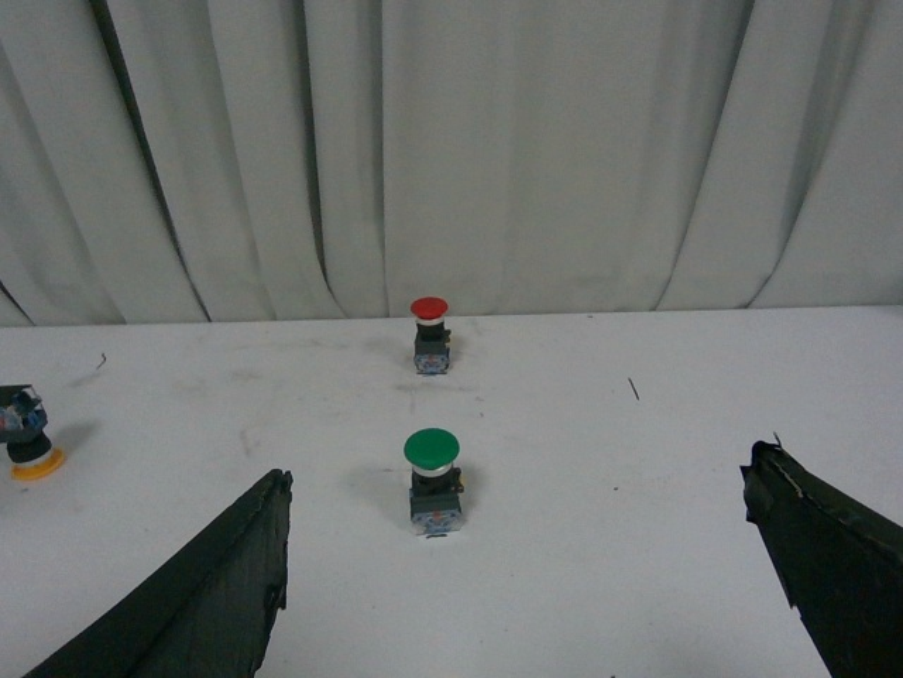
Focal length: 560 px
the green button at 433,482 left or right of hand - Left.
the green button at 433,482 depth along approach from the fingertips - 20.9 cm.
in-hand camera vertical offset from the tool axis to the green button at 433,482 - Down by 20.2 cm.
